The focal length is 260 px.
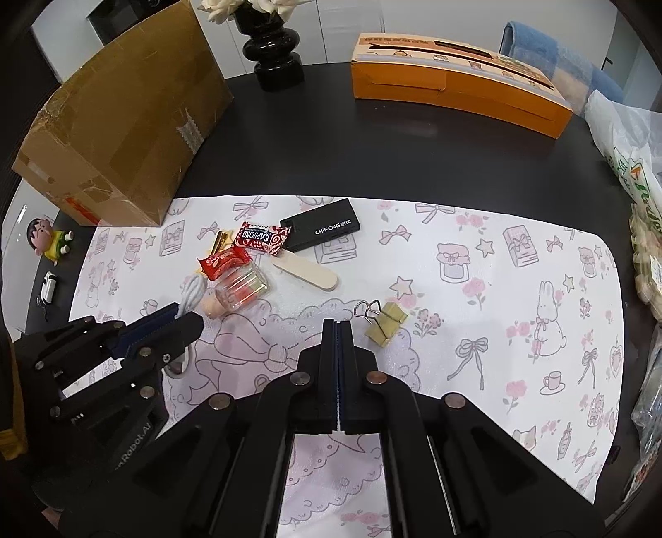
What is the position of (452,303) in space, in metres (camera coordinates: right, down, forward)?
(0.100, 0.034, 0.195)

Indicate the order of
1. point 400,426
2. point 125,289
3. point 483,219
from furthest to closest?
1. point 125,289
2. point 483,219
3. point 400,426

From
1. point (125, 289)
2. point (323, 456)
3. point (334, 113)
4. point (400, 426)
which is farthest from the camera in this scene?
point (334, 113)

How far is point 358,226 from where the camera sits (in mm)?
225

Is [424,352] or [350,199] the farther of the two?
[350,199]

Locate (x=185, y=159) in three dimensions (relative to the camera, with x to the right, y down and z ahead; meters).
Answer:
(-0.202, -0.143, 0.288)

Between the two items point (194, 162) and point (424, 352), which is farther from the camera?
point (194, 162)

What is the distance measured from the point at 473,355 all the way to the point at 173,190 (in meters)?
0.381

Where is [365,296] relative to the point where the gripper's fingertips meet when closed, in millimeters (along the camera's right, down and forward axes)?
(26, -9, 78)

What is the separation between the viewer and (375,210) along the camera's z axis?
237mm

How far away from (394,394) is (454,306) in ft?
0.484

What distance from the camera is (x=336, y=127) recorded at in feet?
0.954

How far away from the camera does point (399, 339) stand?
19.1 centimetres

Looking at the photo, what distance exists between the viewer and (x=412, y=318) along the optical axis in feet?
0.642

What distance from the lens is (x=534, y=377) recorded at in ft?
0.515

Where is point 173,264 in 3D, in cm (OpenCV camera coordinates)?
(-17.6, 0.2, 24.6)

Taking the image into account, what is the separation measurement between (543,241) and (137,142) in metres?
0.454

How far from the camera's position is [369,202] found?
24.1 cm

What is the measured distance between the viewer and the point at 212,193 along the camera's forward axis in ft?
0.904

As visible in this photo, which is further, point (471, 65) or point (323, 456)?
point (471, 65)

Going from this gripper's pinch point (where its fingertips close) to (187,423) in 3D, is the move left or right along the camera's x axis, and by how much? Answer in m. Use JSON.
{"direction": "left", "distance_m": 0.043}

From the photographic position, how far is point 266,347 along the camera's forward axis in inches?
7.94

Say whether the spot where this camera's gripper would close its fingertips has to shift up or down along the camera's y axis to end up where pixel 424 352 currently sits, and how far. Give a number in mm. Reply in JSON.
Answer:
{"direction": "down", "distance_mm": 34}

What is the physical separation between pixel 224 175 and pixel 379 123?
0.676 feet

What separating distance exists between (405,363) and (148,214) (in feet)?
1.032

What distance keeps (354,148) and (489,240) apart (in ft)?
0.581

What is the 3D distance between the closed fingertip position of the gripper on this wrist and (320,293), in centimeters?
8.6
